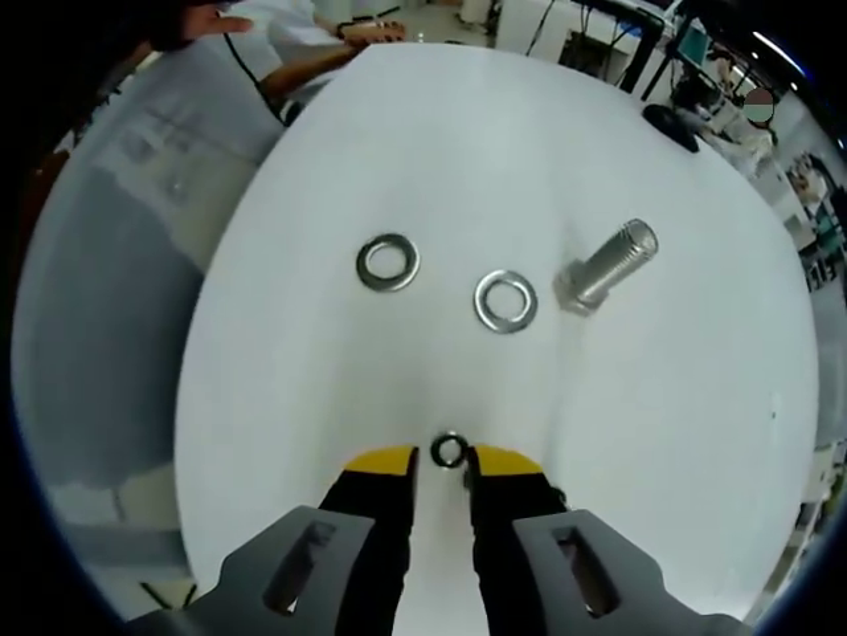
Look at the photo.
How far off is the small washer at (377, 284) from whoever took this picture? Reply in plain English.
The camera is 14.9 centimeters from the small washer at (377, 284).

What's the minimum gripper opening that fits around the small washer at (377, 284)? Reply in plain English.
It's about 3.5 centimeters across.

